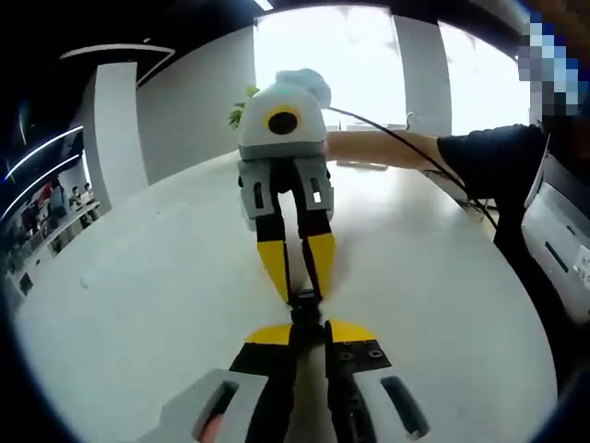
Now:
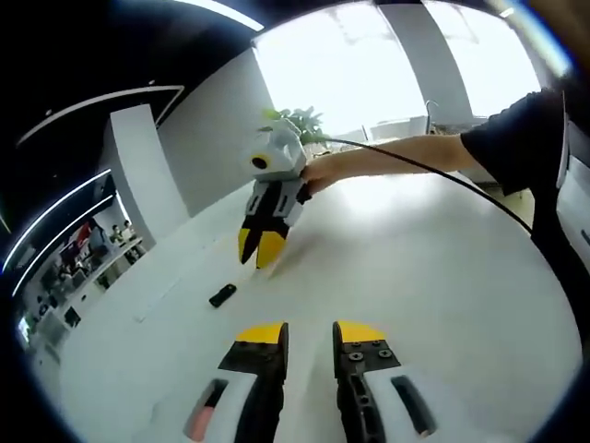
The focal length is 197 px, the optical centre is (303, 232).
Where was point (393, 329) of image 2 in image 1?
[368, 318]
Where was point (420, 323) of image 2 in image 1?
[397, 314]
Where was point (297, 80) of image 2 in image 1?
[286, 66]
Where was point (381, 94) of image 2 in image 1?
[366, 96]
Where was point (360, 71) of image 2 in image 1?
[352, 71]
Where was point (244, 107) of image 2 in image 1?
[227, 83]
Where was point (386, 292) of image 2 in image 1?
[359, 278]
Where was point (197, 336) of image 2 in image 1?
[144, 310]
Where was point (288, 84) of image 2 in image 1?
[276, 68]
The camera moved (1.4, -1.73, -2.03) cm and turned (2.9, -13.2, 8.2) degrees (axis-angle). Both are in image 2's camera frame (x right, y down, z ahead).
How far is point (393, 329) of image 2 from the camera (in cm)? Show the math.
Same point in image 1: (368, 318)
Lens distortion: too large to triangulate
Estimated depth ~ 13.4 cm
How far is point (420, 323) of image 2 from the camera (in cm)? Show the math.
Same point in image 1: (397, 314)
Lens distortion: too large to triangulate
Estimated depth ~ 12.8 cm
